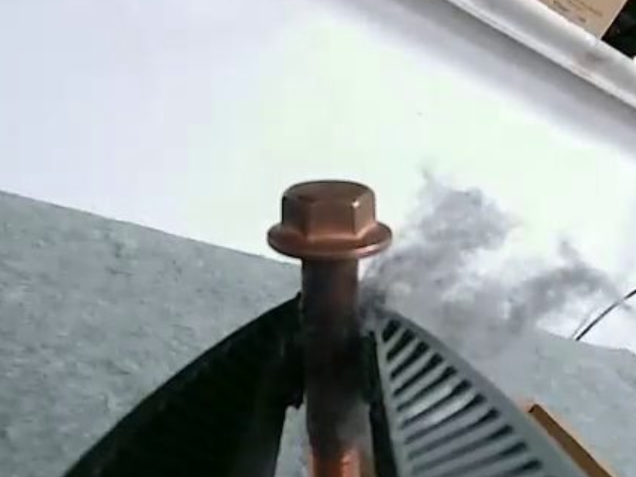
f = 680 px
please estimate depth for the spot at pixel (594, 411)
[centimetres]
57.3 cm
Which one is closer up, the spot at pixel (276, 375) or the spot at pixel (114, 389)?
the spot at pixel (276, 375)
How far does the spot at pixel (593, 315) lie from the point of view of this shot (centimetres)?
70.9 cm
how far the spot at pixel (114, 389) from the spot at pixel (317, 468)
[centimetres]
22.1 cm
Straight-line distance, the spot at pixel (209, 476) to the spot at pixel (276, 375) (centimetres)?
2.5 cm
